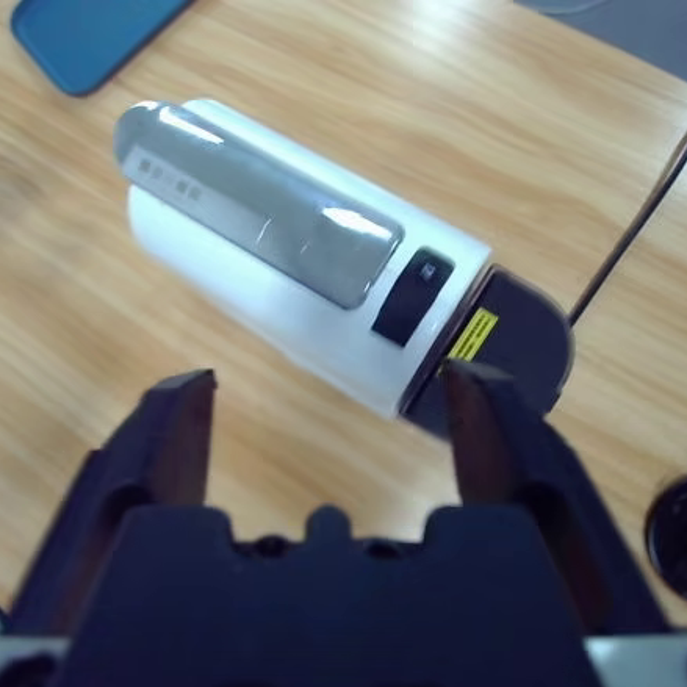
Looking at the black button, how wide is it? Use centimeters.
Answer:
2.0 centimeters
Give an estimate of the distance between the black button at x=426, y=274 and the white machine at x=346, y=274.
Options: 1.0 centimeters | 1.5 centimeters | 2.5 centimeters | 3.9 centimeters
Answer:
3.9 centimeters
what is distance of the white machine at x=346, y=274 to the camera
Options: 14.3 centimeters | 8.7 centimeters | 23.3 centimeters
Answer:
23.3 centimeters
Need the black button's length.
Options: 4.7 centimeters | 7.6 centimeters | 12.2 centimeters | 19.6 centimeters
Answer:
4.7 centimeters
